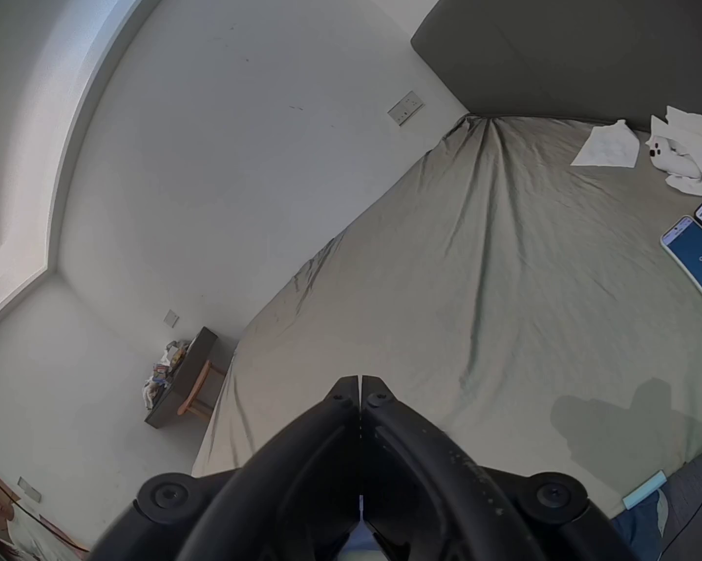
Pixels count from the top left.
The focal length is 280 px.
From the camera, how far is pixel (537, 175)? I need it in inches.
Around 21.1 in.

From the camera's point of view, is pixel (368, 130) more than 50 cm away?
yes

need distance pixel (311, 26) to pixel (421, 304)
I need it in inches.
It's about 54.9 in.

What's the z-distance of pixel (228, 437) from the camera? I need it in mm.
About 943 mm from the camera.

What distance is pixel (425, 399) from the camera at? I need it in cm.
I'd say 44.8 cm.

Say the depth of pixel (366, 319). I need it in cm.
About 76.5 cm.

